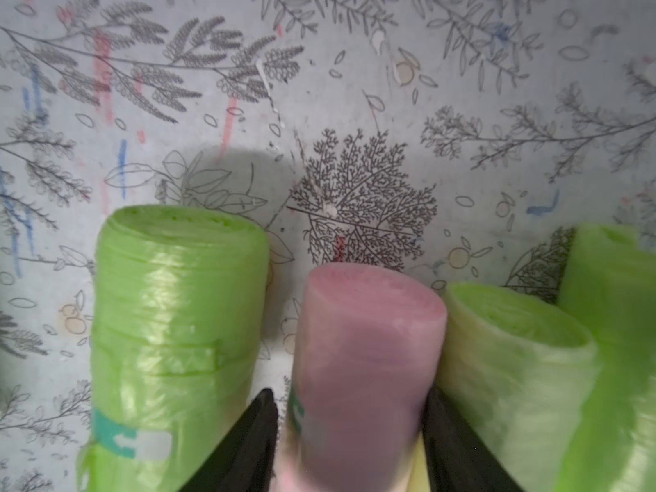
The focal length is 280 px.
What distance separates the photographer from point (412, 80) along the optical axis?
10.4 cm

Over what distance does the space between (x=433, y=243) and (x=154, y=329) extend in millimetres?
102

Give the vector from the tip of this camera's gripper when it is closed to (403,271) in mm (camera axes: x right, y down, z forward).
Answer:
(25, -40, 24)

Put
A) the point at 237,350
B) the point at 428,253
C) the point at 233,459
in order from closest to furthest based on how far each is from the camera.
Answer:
the point at 233,459 < the point at 237,350 < the point at 428,253

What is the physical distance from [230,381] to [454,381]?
0.072 m

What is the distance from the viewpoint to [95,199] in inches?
4.75

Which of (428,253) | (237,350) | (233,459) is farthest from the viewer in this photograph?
(428,253)

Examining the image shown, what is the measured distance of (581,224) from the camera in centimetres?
11.0

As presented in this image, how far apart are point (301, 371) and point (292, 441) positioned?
0.076 ft

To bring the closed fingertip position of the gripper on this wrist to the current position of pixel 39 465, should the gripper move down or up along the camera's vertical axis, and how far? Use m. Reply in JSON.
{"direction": "down", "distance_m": 0.052}

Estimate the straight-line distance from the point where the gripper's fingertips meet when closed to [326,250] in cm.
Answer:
5.5

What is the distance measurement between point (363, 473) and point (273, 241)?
3.23 inches

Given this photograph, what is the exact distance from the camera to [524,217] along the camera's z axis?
0.111m

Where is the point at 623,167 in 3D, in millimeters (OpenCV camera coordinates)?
(123, -30, 104)

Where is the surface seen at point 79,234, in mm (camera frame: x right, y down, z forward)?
(-103, -4, 124)

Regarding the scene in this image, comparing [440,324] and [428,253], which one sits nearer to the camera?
[440,324]

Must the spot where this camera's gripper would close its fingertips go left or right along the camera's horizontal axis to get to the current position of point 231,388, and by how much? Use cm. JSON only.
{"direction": "left", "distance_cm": 4.0}

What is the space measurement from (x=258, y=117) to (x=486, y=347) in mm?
110

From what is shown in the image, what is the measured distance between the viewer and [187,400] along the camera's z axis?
0.279 feet

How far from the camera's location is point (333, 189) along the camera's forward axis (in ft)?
0.373

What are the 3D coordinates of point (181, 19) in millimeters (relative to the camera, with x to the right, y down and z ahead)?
(-53, -77, 105)

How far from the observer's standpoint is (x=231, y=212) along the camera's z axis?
0.118m

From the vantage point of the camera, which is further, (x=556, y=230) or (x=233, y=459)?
(x=556, y=230)

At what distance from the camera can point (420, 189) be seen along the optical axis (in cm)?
11.2

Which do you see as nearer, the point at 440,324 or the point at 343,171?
the point at 440,324

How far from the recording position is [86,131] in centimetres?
11.5

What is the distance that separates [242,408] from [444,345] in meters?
0.074
